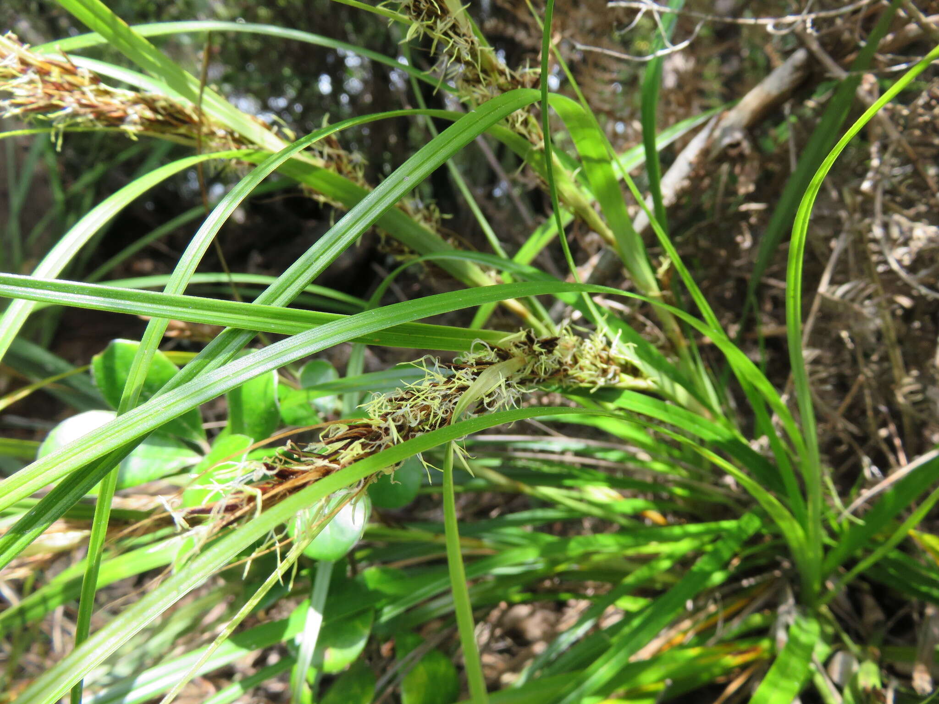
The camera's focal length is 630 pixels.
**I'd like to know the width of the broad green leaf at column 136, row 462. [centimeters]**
approx. 2.1 cm

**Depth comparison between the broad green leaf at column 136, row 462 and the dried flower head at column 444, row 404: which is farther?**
the broad green leaf

